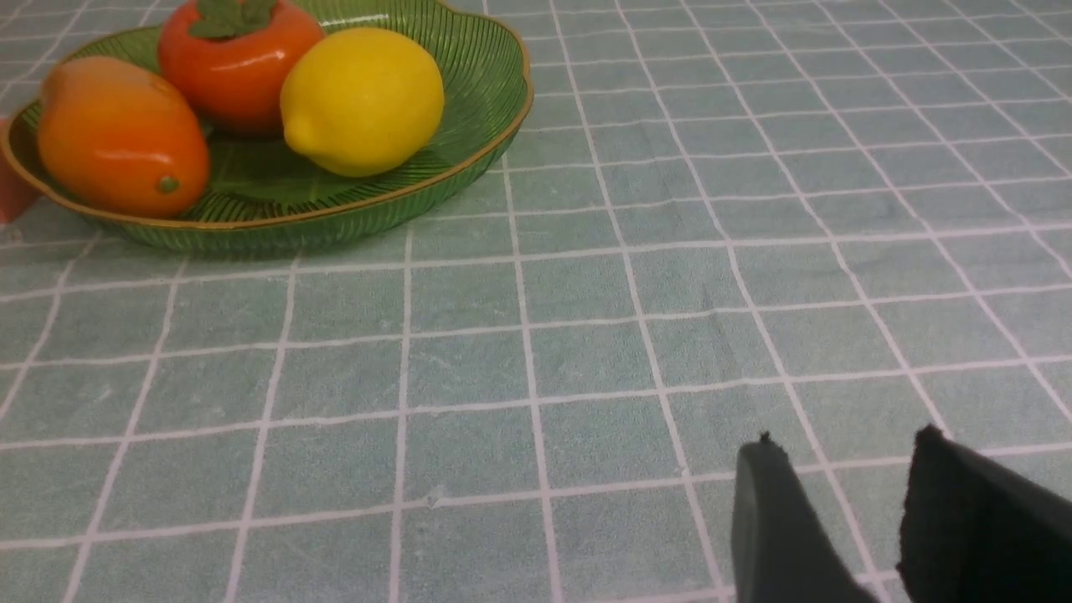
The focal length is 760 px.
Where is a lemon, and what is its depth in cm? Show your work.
Position in the image: (363, 86)
Opposite edges: (324, 167), (402, 34)
Size in pixels = sqrt((402 - 324)**2 + (167 - 34)**2) = 154 px
Actual size ~ 7.6 cm
Depth = focal length * actual size / size in pixels = 760 * 7.6 / 154 = 37.5 cm
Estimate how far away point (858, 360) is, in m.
0.296
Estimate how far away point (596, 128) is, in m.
0.431
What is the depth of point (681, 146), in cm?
41.6
